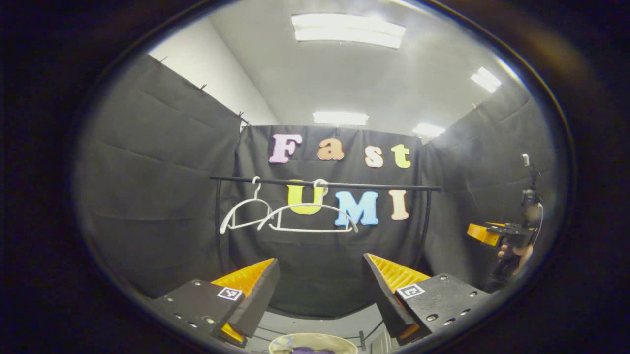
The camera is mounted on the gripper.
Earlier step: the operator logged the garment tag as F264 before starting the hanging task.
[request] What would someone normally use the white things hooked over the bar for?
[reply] They are used for hanging up clothes.
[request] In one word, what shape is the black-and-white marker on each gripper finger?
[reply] Square
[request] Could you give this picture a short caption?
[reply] Gripper facing a clothes rack and colourful letters
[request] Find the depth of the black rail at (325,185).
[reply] 0.55 metres
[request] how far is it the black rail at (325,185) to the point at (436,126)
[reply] 4.22 metres
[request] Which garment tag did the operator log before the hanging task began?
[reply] F264
